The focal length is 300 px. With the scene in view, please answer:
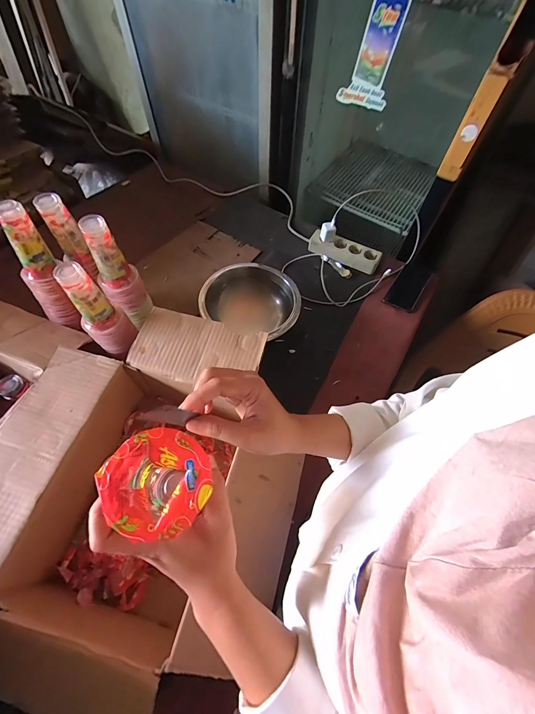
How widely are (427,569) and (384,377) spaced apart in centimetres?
53.8

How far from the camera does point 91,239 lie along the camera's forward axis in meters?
0.49

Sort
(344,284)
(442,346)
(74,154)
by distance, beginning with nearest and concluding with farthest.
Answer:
(344,284) < (442,346) < (74,154)

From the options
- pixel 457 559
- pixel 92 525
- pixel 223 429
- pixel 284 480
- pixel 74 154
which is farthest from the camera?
pixel 74 154

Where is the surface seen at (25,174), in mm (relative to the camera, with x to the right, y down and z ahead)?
(-682, -516, 857)

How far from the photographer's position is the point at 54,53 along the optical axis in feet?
4.72

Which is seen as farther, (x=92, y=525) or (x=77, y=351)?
(x=77, y=351)

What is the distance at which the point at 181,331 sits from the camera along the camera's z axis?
1.769ft

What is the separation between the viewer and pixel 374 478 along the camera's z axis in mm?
276

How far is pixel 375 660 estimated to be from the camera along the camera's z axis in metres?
0.17

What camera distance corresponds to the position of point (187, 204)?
1005 mm

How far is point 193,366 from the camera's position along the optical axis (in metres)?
0.52

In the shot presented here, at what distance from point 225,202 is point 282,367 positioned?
0.59 meters

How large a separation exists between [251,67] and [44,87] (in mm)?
1392

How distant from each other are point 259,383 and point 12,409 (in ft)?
1.48

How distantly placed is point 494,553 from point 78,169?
1913mm

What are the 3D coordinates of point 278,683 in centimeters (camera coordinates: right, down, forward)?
(0.8, 24.2, 22.5)

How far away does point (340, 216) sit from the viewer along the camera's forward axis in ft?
3.57

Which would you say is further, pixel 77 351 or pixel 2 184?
pixel 2 184

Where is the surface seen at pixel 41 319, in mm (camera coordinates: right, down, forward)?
(-461, -76, 618)

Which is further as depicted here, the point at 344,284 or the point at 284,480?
the point at 344,284

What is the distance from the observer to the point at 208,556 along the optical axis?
228 mm

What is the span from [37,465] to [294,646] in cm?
40.6
